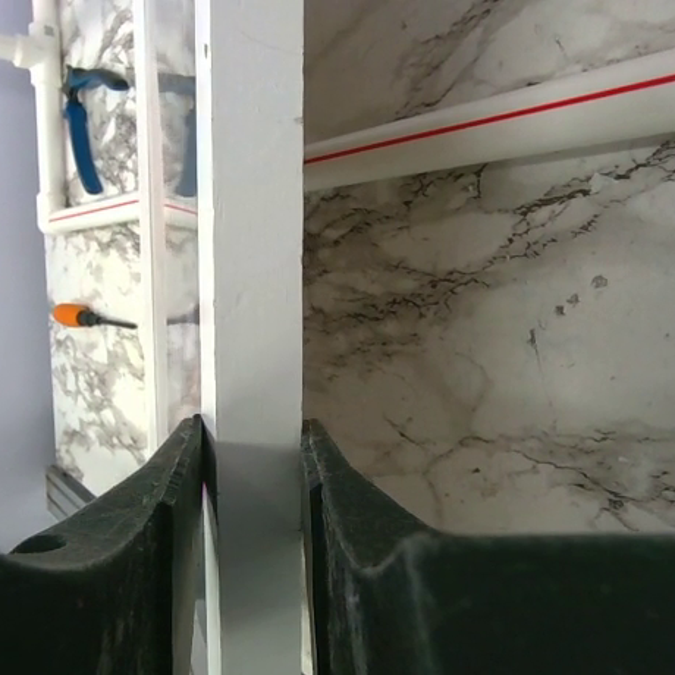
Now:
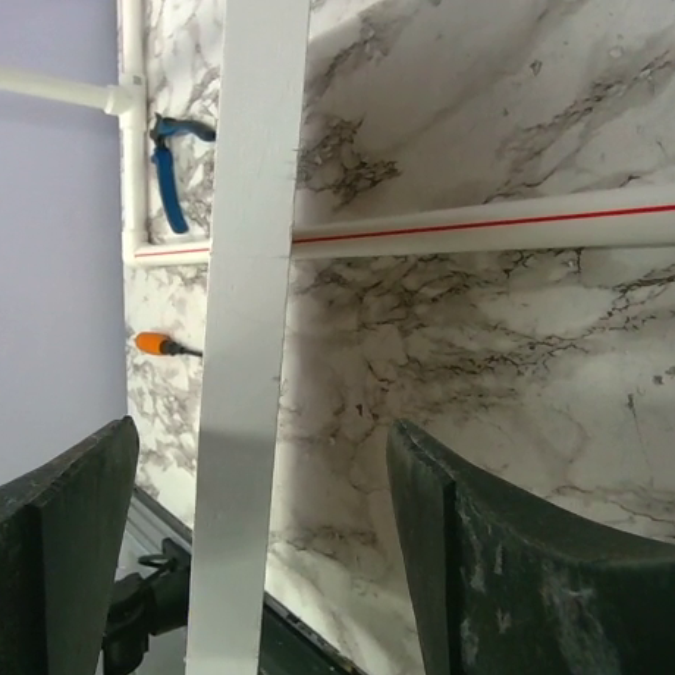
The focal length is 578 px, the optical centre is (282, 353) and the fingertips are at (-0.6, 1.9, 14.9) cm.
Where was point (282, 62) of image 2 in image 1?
out of view
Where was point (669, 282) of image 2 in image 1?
[570, 199]
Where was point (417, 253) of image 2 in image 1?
[320, 188]
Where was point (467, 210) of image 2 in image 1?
[371, 131]
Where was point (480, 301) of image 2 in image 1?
[381, 239]
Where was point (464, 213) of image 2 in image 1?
[369, 134]
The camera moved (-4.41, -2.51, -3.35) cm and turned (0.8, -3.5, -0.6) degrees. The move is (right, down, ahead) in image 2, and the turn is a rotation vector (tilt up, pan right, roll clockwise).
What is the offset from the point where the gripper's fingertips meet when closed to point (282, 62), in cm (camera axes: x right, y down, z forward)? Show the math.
Same point in image 1: out of view, so can't triangulate
Estimated depth ≈ 14.4 cm
Right of the camera = (x - centre x) * depth / focal length = (282 - 282) * 14.4 / 578 = 0.0 cm
Down from the camera = (y - centre y) * depth / focal length = (62 - 353) * 14.4 / 578 = -7.2 cm
From the fingertips = (right, down, depth) - fingertips = (0.0, -7.2, 14.4) - (-0.6, 1.9, 14.9) = (0.6, -9.1, -0.5) cm
If I closed now, would that point be between the fingertips? no
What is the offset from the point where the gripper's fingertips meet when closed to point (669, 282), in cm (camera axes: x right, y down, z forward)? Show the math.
Same point in image 1: (570, 199)
Lens distortion: small
With the camera's turn undone = (570, 199) rotated by (-0.8, 3.5, 0.6) degrees = (616, 206)
Parallax in y = 206 - 282 = -76 px
Pixels from centre = 206 - 353 = -147 px
Depth = (focal length * move down - pixels from centre * move ahead) / parallax = (578 * (-2.51) - (-147) * (-3.35)) / (-76) = (-1450.78 - 492.45) / (-76) = -1943.23 / (-76) = 25.6 cm
Right of the camera ≈ 17.5 cm
Down from the camera ≈ -3.2 cm
From the fingertips = (right, down, depth) - fingertips = (17.5, -3.2, 25.6) - (-0.6, 1.9, 14.9) = (18.1, -5.1, 10.7) cm
If I closed now, would that point be between the fingertips? no
